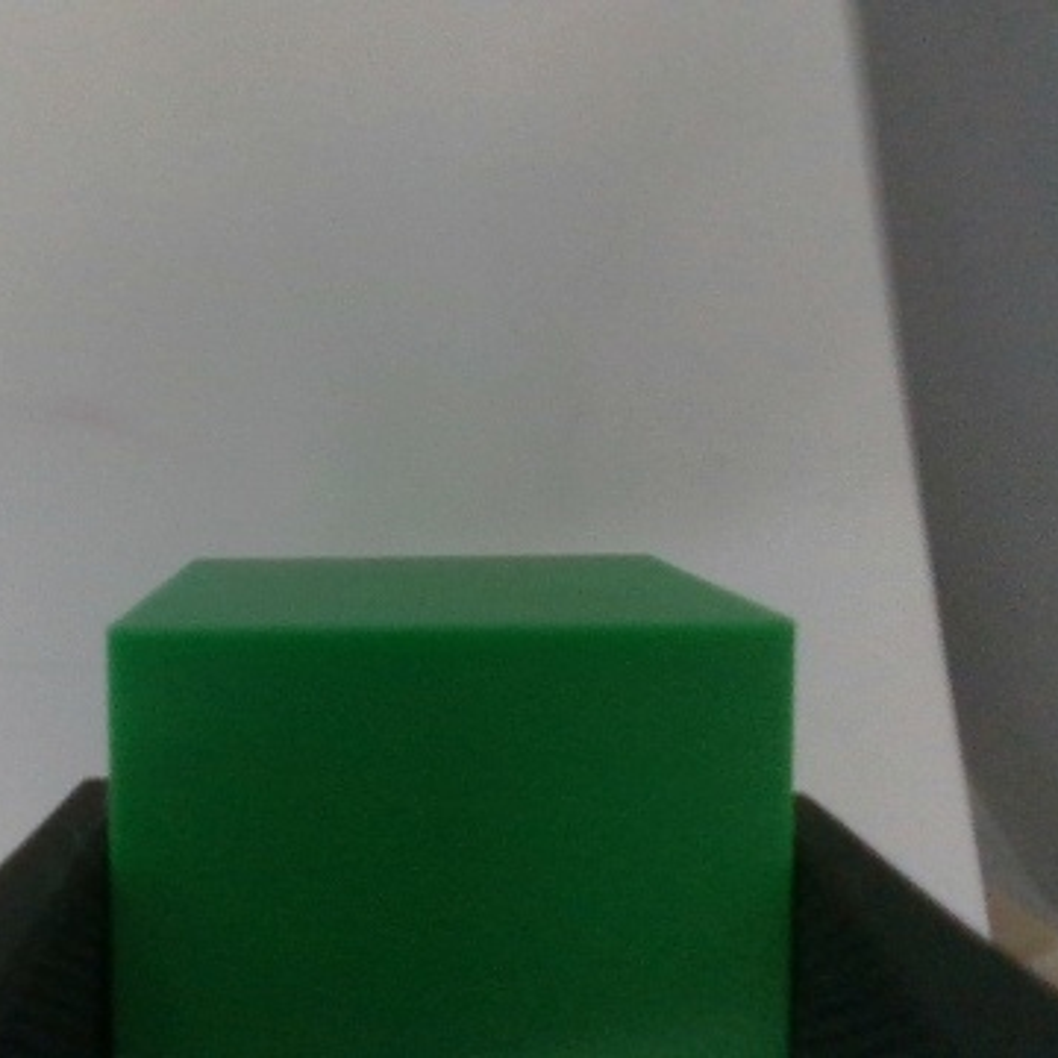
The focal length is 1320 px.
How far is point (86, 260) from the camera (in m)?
0.19
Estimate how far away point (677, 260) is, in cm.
18.7
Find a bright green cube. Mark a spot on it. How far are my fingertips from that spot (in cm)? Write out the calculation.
Where the fingertips would meet: pixel (429, 894), depth ≈ 11.9 cm
Bright green cube: pixel (448, 809), depth ≈ 9.6 cm
Forward = object depth - fingertip depth = 9.6 - 11.9 = -2.3 cm
Right of the fingertips ≈ 0.0 cm
Down from the fingertips ≈ -1.2 cm
Straight-line distance = √(forward² + right² + down²) = √((-2.3)² + 0.0² + (-1.2)²) = 2.6 cm
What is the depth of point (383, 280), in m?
0.19
